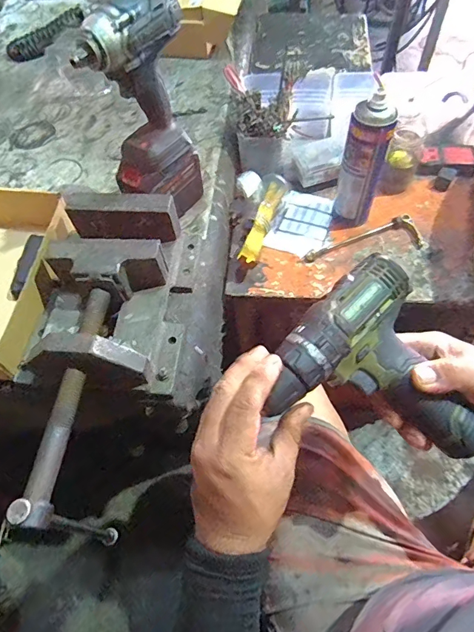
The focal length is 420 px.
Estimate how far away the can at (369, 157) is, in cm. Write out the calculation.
Edges: (383, 89), (342, 223)
Actual span ≈ 21.7 cm
Span in pixels = sqrt((383 - 342)^2 + (223 - 89)^2) = 140 px
Depth = focal length * actual span / span in pixels = 420 * 21.7 / 140 = 65.1 cm
